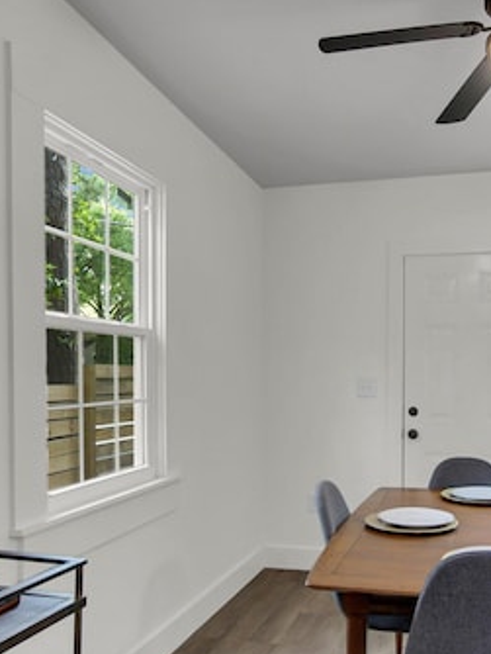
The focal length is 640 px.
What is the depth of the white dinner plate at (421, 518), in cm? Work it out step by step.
Edges: (376, 517), (455, 517)
True size ~ 27.1 cm
Size in the image = 455 - 376 = 79 px
Depth = focal length * true size / size in the image = 640 * 27.1 / 79 = 219.5 cm
